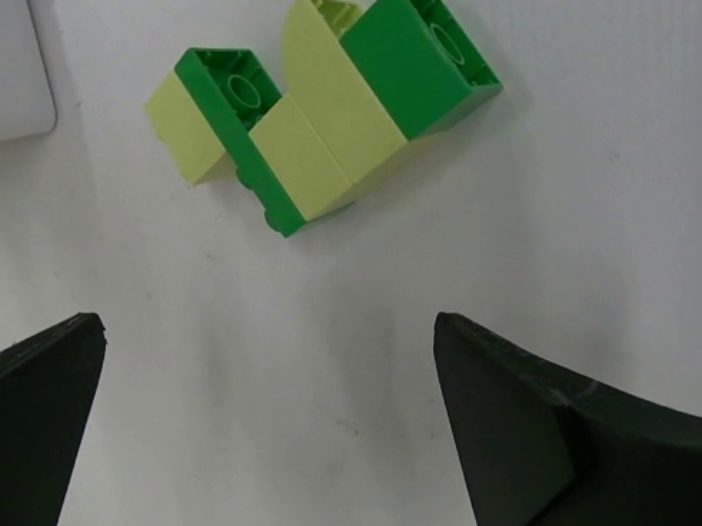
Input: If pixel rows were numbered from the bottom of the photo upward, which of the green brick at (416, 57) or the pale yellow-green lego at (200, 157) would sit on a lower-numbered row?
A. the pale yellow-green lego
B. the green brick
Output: A
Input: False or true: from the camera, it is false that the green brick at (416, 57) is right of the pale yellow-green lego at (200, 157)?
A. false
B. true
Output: A
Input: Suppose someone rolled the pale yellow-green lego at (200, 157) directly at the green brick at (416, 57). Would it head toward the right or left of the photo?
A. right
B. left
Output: A
